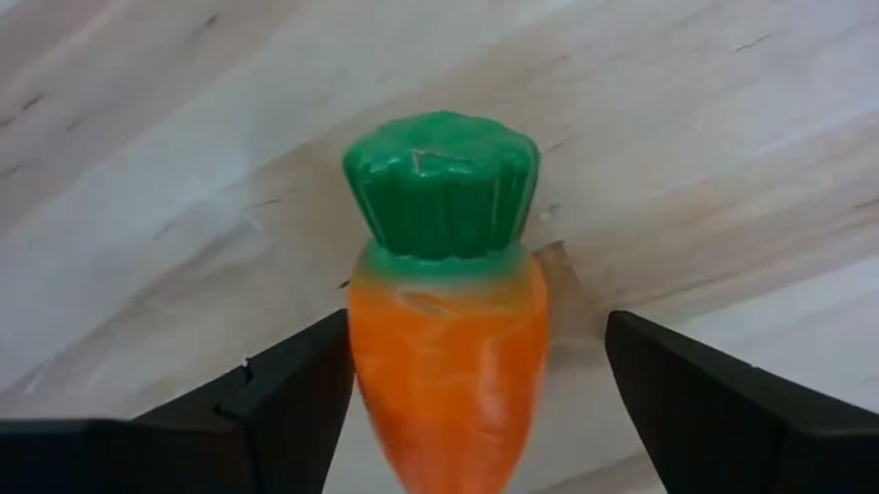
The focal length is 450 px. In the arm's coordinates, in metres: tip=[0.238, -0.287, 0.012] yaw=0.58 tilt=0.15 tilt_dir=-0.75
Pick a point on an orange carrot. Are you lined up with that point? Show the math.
Orange carrot: pixel (447, 358)
Where the gripper would land: (484, 329)
Error right in the picture ≈ -0.009 m
Error up in the picture ≈ 0.006 m (measured parallel to the ground, though from here the point appears below the landing spot)
Picture right, in the arm's axes = (cos(yaw), sin(yaw)) = (cos(0.58), sin(0.58)) = (0.836, 0.548)
Picture up, in the arm's axes = (-sin(yaw), cos(yaw)) = (-0.548, 0.836)
Move = error right · picture right + error up · picture up = -0.009 · (0.836, 0.548) + 0.006 · (-0.548, 0.836) = (-0.011, 0.000) m
Target = tip + move = (0.238, -0.287) + (-0.011, 0.000) = (0.227, -0.287) m
Length of the move = √((-0.011)² + 0.000²) = 0.011 m
Lined up (within 0.02 m)? 0.011 < 0.02, so yes
